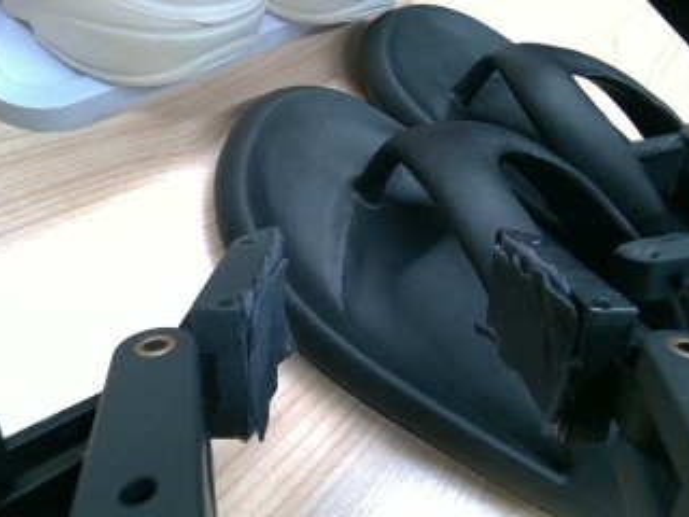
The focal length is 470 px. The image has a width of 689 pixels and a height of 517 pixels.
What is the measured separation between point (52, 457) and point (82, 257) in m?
0.103

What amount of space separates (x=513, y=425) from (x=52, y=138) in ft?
0.623

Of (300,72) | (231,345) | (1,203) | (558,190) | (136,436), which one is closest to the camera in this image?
(136,436)

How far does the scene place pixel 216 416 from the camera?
77mm

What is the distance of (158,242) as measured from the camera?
0.164 m

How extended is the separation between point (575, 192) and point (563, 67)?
0.057 meters

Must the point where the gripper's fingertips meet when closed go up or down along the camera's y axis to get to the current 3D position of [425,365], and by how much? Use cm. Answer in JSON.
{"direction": "down", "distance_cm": 3.5}

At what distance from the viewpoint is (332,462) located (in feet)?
0.517

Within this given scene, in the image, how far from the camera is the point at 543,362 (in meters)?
0.082

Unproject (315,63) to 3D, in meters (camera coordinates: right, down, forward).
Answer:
(-0.014, -0.096, 0.231)

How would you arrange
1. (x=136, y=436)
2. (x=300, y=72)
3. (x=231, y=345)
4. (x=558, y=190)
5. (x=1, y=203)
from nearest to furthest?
(x=136, y=436)
(x=231, y=345)
(x=1, y=203)
(x=558, y=190)
(x=300, y=72)

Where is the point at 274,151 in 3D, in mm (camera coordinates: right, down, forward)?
(-26, -40, 176)

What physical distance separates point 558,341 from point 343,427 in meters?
0.104

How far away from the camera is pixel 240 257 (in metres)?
0.090

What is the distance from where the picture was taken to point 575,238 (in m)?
0.206

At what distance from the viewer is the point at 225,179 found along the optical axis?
167 mm

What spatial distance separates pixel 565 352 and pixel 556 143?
0.147 meters

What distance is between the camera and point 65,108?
0.160m

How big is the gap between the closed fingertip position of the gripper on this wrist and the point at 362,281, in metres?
0.059

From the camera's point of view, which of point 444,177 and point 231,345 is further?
point 444,177

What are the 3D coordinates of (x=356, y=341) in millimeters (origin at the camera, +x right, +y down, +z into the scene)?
(4, 28, 158)

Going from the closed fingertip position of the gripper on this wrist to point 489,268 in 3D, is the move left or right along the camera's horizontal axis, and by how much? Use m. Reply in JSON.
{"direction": "right", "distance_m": 0.032}

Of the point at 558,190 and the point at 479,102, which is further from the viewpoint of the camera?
the point at 479,102

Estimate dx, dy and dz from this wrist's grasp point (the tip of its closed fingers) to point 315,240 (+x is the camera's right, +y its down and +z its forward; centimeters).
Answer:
(-2.0, -0.9, 5.7)

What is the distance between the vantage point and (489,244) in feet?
0.446

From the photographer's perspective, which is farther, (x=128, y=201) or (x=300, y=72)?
(x=300, y=72)

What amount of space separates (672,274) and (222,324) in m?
0.162
